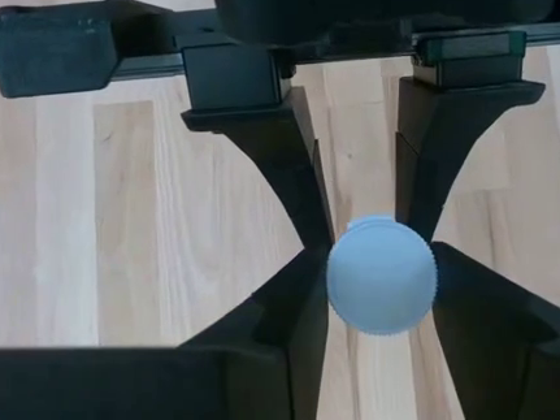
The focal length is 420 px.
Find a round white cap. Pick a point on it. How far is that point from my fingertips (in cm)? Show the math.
Where the fingertips would meet: pixel (381, 263), depth ≈ 11.0 cm
Round white cap: pixel (381, 259), depth ≈ 9.7 cm
Forward = object depth - fingertip depth = 9.7 - 11.0 = -1.3 cm
Right of the fingertips ≈ -0.1 cm
Down from the fingertips ≈ -0.3 cm
Total distance = √(forward² + right² + down²) = √((-1.3)² + (-0.1)² + (-0.3)²) = 1.3 cm
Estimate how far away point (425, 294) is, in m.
0.10
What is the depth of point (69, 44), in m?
0.10
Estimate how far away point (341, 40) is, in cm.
11.8
